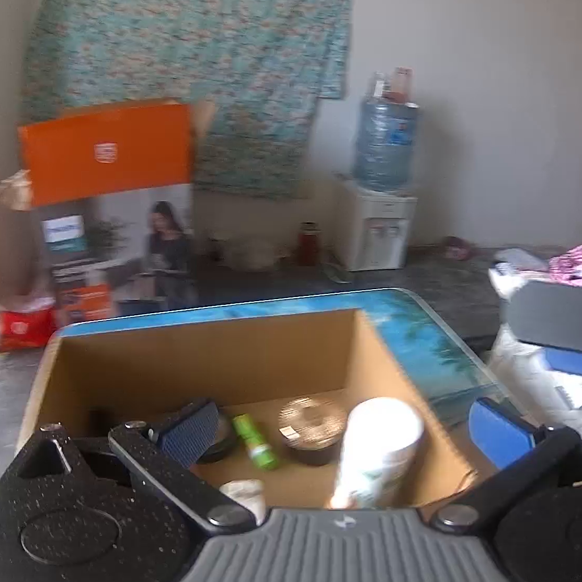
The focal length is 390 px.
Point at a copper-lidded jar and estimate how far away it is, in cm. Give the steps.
Pixel: (312, 424)
Edges: (306, 464), (315, 398)
Span in the image = sqrt((315 - 306)^2 + (464 - 398)^2) = 67 px
Physical span ≈ 6.6 cm
Depth = focal length * physical span / span in the image = 390 * 6.6 / 67 = 38.4 cm
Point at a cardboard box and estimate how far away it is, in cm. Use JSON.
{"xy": [109, 169], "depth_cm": 80.7}
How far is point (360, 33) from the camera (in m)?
1.416
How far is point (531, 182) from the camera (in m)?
2.158
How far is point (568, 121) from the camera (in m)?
1.989
